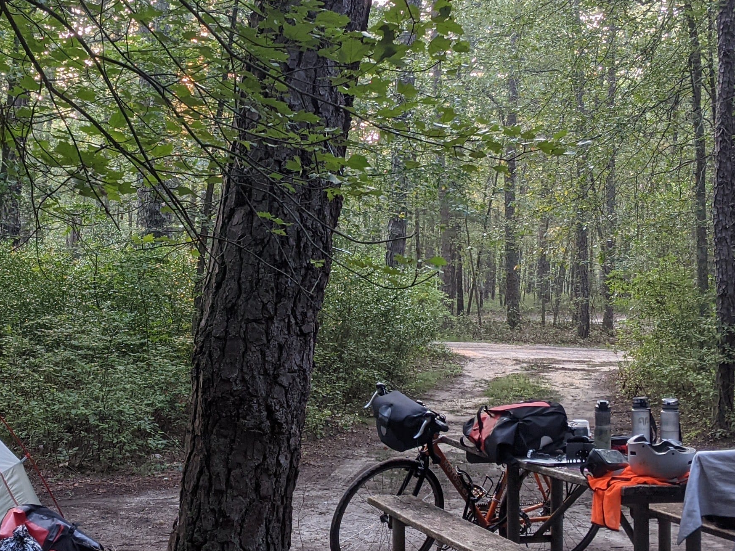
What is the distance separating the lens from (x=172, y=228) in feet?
45.9

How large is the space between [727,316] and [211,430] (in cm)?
893

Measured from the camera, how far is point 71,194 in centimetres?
311

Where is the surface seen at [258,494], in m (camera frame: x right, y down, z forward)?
(-0.50, 0.98, 4.03)

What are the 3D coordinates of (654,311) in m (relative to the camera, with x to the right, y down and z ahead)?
(4.27, 0.54, 14.11)

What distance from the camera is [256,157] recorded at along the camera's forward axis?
332 centimetres

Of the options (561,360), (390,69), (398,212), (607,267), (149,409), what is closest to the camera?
(390,69)

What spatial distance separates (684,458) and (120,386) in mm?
7066

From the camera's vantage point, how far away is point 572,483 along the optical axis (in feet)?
17.6

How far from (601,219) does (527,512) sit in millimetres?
14124

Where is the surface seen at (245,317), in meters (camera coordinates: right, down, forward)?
(-0.54, 0.18, 3.96)

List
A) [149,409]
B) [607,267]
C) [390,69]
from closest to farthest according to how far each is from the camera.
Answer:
[390,69]
[149,409]
[607,267]

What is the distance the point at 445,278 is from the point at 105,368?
58.0 feet

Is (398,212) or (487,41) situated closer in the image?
(398,212)

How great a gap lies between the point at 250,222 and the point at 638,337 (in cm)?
1174

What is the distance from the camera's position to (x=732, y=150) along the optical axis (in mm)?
11321

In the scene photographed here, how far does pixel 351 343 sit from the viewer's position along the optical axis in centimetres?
1331

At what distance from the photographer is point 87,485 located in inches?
355

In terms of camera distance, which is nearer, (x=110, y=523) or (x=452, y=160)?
(x=452, y=160)

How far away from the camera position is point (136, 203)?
22083 millimetres

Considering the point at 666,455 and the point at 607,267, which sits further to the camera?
the point at 607,267

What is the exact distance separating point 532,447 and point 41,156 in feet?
12.3

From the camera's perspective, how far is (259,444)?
4.00 m
